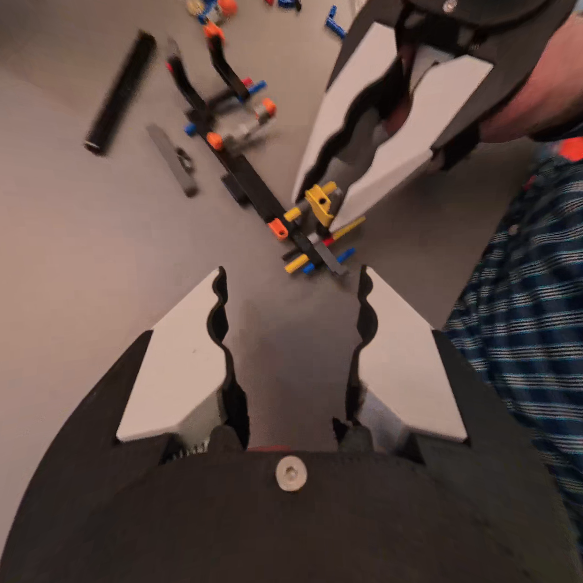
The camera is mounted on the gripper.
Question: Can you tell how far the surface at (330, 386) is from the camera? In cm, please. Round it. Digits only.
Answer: 19

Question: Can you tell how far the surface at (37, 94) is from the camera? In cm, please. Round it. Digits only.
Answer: 18

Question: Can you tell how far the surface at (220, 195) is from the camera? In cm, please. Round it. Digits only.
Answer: 19

